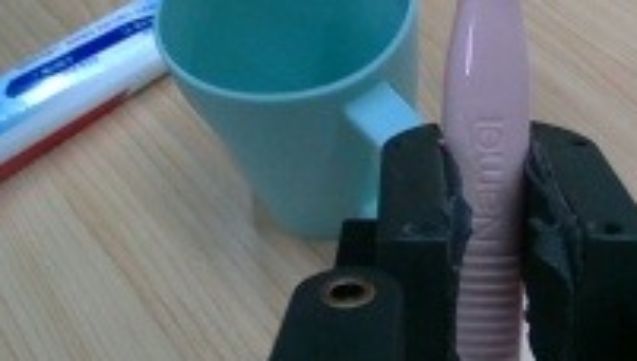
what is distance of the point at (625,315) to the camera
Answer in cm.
The camera is 7 cm from the point at (625,315).
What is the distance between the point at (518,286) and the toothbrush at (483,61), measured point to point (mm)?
The distance is about 32 mm.
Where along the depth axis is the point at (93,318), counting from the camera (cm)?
29 cm from the camera.
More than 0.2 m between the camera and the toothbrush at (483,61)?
no
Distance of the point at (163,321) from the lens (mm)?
Close to 285 mm.
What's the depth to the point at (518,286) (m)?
Approximately 0.10 m.
